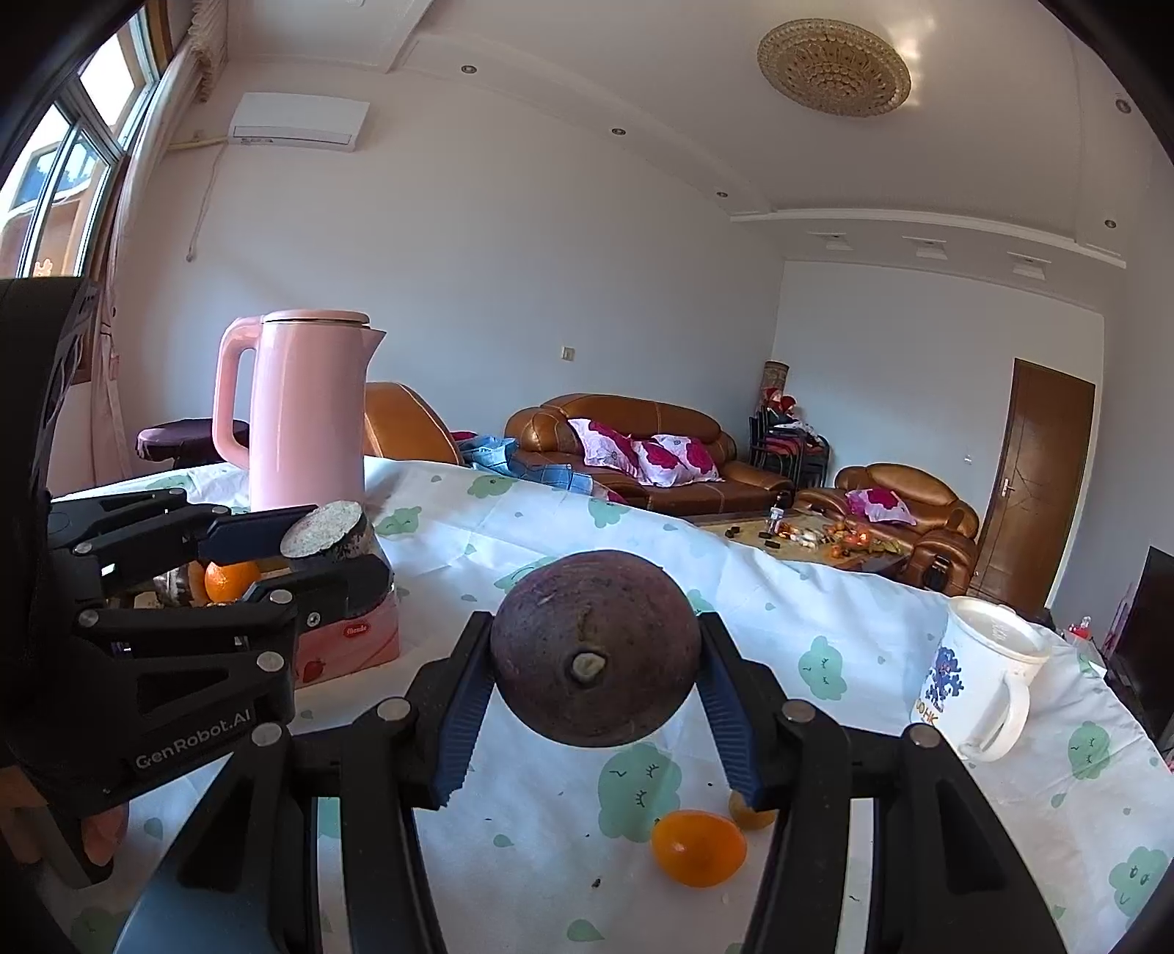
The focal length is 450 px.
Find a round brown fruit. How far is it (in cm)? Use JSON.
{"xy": [596, 637], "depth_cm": 8.8}
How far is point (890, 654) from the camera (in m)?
0.31
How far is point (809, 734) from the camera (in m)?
0.06
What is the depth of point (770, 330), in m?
4.27
